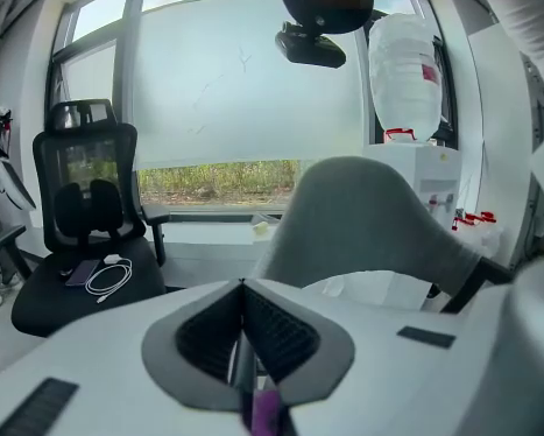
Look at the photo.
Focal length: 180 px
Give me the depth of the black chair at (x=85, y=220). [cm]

Its depth is about 53.1 cm.

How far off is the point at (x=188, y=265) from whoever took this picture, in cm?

Estimated at 87.2 cm.

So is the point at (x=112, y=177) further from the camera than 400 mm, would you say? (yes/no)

Yes

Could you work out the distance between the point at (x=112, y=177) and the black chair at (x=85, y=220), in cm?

The distance is about 24.3 cm.

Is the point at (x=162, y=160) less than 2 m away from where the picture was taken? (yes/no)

Yes

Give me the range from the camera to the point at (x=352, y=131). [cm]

Its depth is about 104.7 cm.

